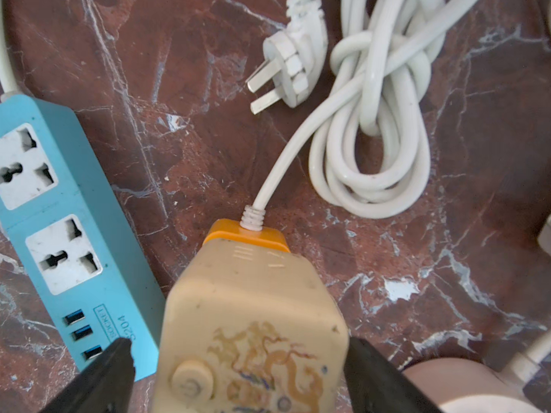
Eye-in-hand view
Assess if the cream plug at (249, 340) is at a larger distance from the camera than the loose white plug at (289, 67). No.
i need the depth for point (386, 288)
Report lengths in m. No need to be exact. 0.18 meters.
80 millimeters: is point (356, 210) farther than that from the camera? Yes.
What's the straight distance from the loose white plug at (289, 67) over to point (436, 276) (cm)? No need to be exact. 15 centimeters.
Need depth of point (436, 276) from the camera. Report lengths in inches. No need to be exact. 7 inches.
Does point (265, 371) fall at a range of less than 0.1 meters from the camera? Yes.
